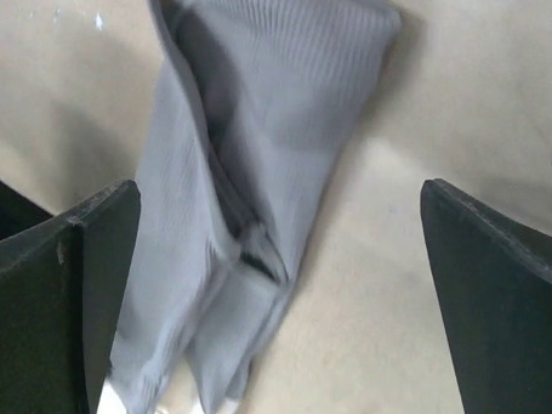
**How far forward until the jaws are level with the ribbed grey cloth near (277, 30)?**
4.2 cm

